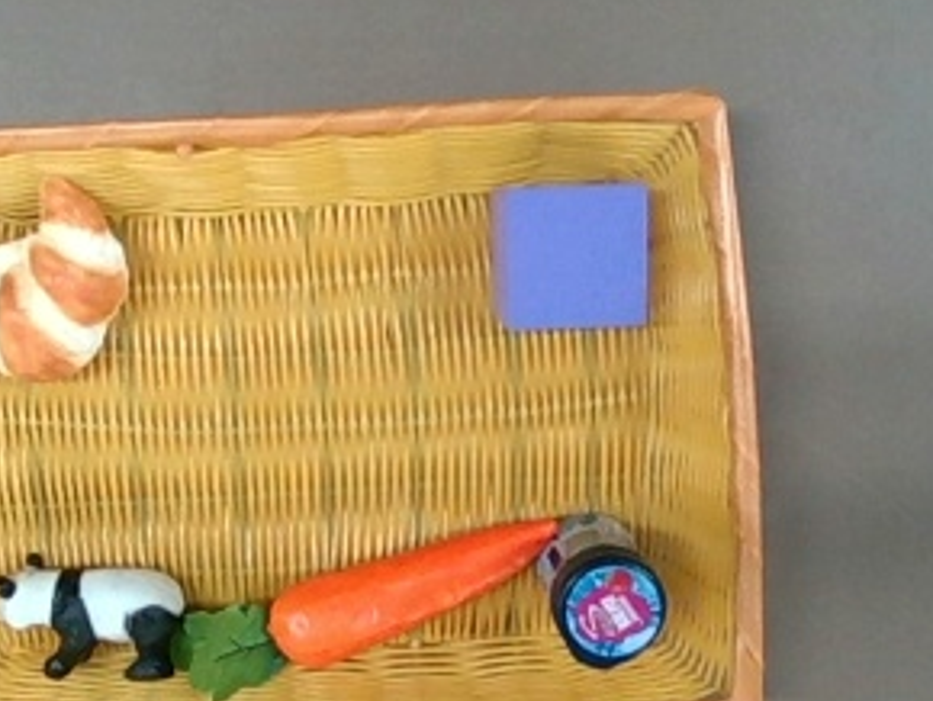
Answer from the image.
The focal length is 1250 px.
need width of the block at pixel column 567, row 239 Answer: roughly 6.6 centimetres
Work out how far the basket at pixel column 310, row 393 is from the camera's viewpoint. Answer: roughly 60.2 centimetres
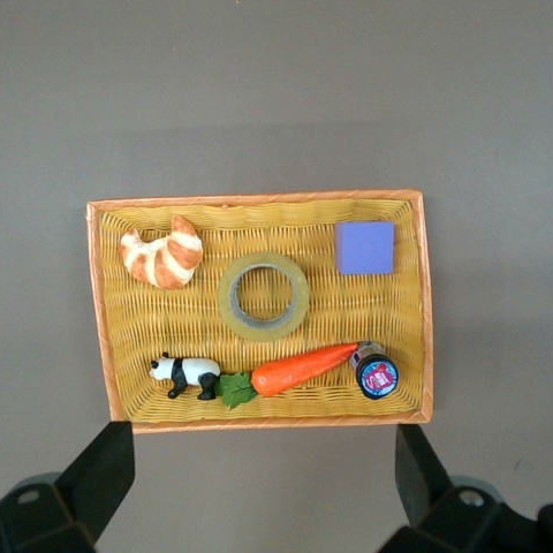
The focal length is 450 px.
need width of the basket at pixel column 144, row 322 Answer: roughly 28.0 centimetres
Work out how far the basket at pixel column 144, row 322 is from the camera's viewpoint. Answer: roughly 59.0 centimetres
